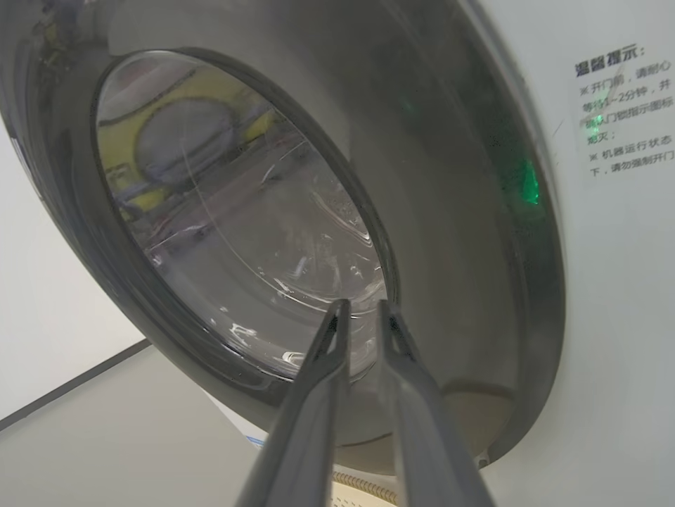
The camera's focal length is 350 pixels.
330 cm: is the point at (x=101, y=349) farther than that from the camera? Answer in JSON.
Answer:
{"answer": false}
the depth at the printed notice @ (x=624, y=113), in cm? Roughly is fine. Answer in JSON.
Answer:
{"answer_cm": 11}
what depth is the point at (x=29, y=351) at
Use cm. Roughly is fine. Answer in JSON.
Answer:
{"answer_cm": 142}
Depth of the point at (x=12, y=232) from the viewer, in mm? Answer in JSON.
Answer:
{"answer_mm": 1297}
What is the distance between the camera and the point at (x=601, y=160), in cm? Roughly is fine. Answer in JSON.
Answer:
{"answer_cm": 12}
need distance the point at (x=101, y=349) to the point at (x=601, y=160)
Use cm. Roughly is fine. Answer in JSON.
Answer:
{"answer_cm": 181}
